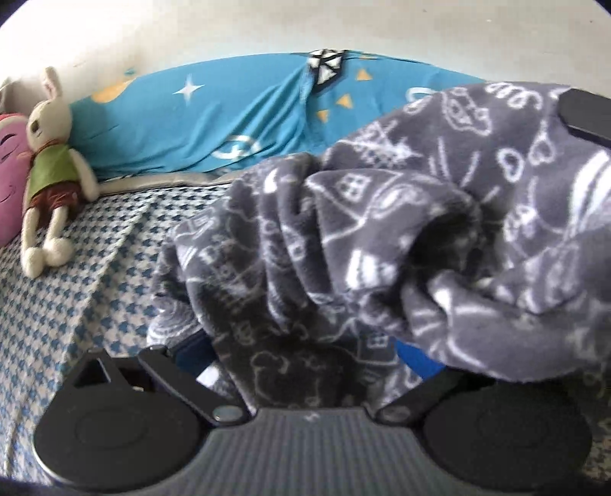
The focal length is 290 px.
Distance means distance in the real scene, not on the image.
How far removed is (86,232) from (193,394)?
0.397m

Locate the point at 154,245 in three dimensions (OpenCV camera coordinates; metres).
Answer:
(-0.185, -0.016, 0.293)

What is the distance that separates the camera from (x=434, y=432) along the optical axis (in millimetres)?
50

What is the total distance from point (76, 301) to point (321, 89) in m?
0.410

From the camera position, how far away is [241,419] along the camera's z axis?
57mm

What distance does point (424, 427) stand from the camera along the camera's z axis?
0.052m

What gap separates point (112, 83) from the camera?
0.382 meters

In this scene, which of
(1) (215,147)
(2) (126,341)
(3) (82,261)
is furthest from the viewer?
(1) (215,147)

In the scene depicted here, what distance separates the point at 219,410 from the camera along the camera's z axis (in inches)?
2.35

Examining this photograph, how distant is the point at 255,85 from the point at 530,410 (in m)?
0.430

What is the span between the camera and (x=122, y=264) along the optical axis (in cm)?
27.2

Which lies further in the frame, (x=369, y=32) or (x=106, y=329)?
(x=369, y=32)

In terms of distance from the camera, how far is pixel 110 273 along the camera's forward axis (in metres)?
0.258

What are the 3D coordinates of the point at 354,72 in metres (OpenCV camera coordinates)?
(0.057, -0.258, 0.328)

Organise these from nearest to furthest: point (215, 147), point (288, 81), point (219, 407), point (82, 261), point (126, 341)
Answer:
point (219, 407) < point (126, 341) < point (82, 261) < point (288, 81) < point (215, 147)

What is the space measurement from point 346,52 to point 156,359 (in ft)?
1.409

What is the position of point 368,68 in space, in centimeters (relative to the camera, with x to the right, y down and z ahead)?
(7.6, -26.5, 32.5)

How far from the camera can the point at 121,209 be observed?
0.346 meters

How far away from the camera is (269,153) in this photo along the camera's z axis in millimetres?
383

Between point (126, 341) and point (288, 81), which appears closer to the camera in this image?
point (126, 341)

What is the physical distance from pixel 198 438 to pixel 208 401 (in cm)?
1.5

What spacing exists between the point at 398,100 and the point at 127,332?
42.6 centimetres
